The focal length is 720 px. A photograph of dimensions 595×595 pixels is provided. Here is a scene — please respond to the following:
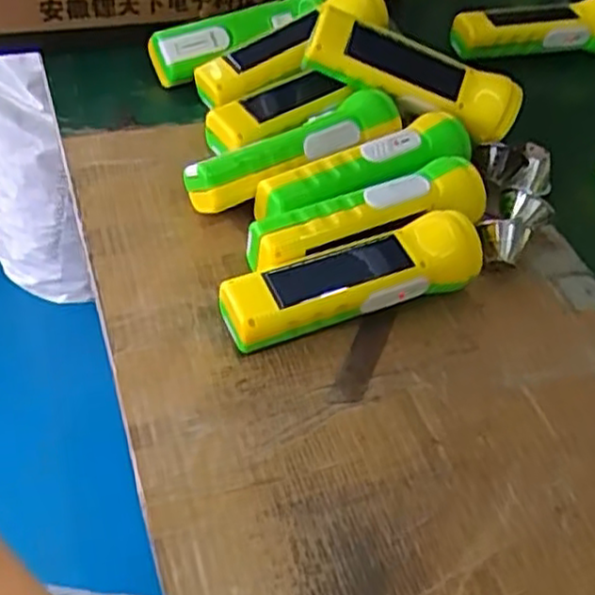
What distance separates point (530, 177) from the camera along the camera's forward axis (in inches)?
22.60

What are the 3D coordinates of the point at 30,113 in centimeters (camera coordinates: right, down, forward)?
(-41.9, -28.9, 112.1)

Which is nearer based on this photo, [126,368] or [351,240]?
[126,368]

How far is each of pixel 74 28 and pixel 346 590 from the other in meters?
0.500

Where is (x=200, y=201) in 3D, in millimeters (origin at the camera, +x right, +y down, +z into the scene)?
(-67, -66, 494)

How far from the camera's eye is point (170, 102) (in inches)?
24.28

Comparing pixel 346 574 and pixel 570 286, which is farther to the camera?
pixel 570 286

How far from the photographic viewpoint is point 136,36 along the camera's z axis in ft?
2.072

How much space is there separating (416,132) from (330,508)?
11.24 inches

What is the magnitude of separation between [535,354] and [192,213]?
0.250 metres

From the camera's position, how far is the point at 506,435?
0.425m

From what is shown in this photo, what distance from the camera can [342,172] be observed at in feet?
1.634

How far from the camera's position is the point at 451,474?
0.403 m

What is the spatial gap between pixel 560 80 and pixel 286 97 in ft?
1.138

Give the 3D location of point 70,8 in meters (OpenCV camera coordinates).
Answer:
(-0.188, -0.239, 0.591)

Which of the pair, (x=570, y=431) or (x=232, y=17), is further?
(x=232, y=17)

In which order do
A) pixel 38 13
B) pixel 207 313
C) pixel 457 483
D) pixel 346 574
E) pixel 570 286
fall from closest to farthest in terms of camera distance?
1. pixel 346 574
2. pixel 457 483
3. pixel 207 313
4. pixel 570 286
5. pixel 38 13

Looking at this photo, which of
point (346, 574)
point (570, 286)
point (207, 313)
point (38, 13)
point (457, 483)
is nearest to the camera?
point (346, 574)

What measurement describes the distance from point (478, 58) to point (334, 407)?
0.442 meters

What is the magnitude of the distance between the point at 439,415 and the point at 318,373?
0.244 feet

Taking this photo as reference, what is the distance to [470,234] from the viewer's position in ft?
1.525

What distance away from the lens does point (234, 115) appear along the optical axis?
0.549 meters

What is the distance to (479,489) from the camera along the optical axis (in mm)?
400
